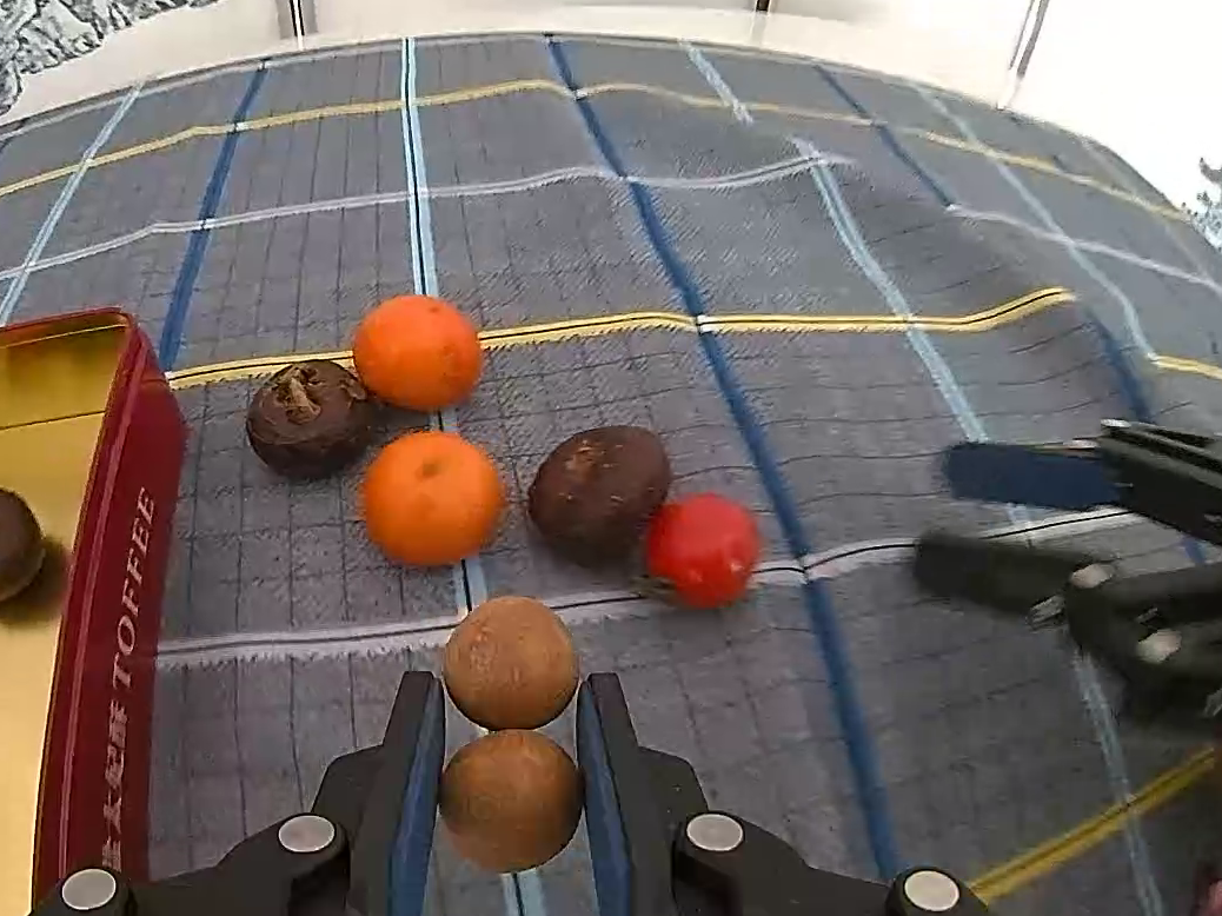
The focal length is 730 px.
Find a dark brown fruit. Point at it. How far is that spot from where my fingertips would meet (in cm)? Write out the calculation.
Where the fingertips would meet: at (511, 699), depth ~ 13.1 cm
Dark brown fruit: at (311, 419), depth ~ 21.1 cm
Ahead = object depth - fingertip depth = 21.1 - 13.1 = 8.0 cm
Right of the fingertips ~ -6.0 cm
Down from the fingertips ~ -6.2 cm
Straight-line distance = sqrt(ahead**2 + right**2 + down**2) = sqrt(8.0**2 + (-6.0)**2 + (-6.2)**2) = 11.8 cm
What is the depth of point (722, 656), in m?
0.194
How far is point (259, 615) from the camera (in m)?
0.199
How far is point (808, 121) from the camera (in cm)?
38.9
